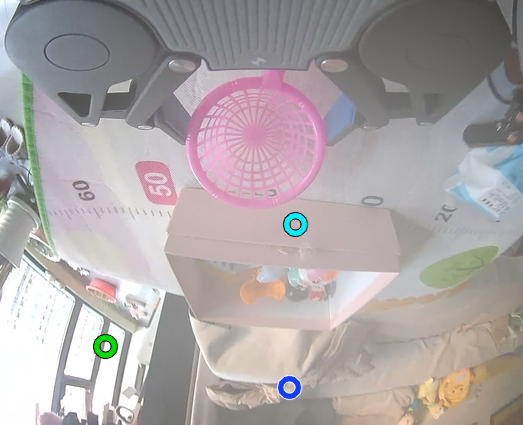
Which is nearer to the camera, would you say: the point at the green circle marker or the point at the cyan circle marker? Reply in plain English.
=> Pretty sure it's the point at the cyan circle marker.
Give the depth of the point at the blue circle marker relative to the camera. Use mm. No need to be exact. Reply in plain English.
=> Roughly 629 mm from the viewpoint.
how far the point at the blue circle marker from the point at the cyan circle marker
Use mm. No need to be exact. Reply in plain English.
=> It's about 662 mm.
